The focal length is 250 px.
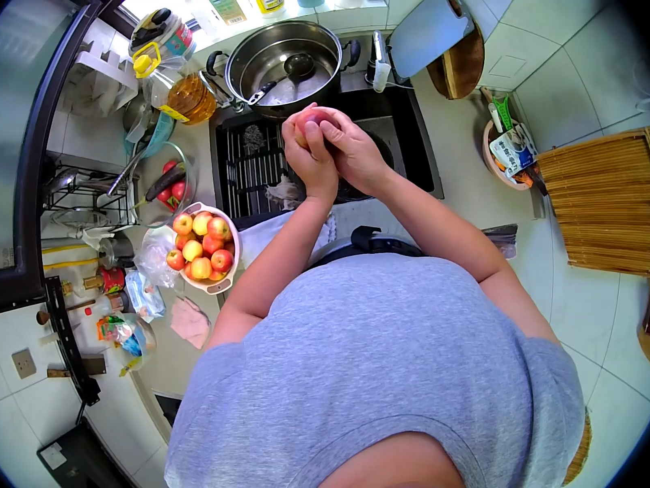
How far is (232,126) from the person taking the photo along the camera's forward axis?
2.391ft

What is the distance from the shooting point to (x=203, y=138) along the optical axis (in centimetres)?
69.3

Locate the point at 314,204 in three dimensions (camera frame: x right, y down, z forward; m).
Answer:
(-0.015, -0.058, 0.365)

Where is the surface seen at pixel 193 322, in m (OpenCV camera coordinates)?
(-0.428, 0.260, 0.712)

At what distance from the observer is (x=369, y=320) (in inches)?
8.21

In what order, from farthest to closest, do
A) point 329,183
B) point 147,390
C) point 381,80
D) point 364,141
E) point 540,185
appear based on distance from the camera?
point 147,390, point 540,185, point 381,80, point 329,183, point 364,141

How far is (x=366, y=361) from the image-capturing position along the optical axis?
18.2cm

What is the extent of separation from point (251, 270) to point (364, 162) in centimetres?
22.4

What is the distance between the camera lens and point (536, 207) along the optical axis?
0.590 meters

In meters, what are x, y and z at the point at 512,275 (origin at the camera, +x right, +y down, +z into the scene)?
(0.262, 0.044, 0.273)

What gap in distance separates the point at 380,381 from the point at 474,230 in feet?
0.852

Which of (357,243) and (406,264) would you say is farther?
(357,243)

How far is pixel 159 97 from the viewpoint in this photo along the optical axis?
1.802ft

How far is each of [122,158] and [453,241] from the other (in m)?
0.984

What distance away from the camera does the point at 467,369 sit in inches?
6.00

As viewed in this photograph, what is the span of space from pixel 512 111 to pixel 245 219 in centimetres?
96.7

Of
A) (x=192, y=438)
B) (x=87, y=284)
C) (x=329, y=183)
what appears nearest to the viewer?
(x=192, y=438)

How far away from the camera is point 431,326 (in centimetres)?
19.1

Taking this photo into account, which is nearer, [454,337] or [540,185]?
[454,337]

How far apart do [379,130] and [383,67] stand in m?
0.458

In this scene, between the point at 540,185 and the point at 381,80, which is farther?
the point at 540,185

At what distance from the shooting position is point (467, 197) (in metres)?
0.668

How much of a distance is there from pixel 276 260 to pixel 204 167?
538mm
